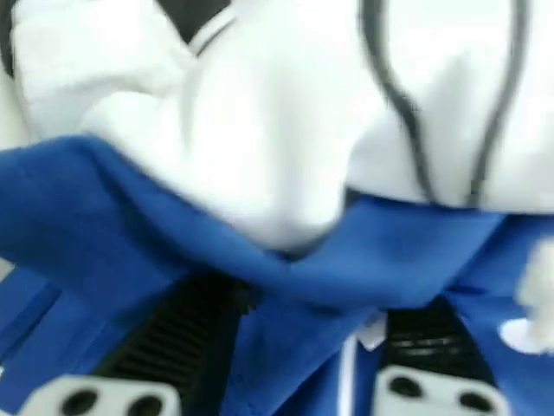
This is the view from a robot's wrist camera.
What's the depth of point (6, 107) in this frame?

4.3in

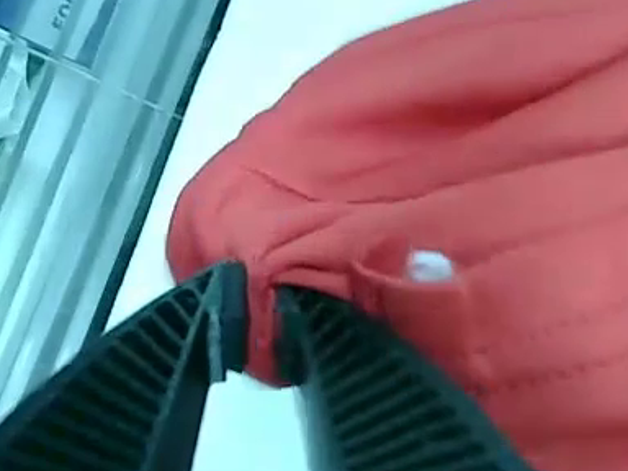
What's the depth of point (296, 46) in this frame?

12.8in

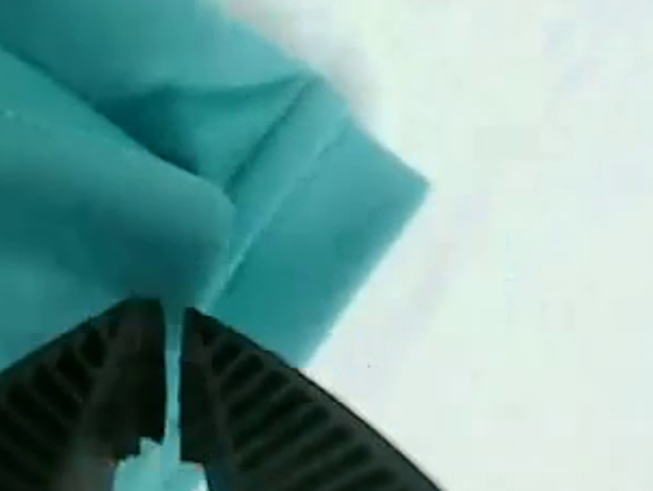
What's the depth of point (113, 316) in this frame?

4.9in

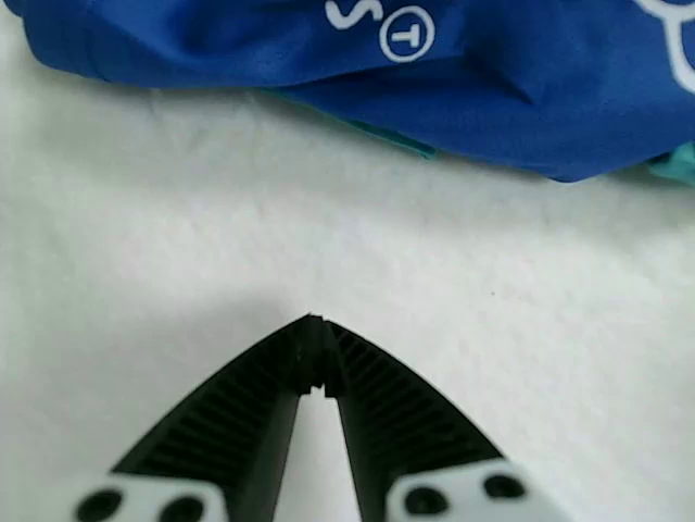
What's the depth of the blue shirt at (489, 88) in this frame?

5.1in

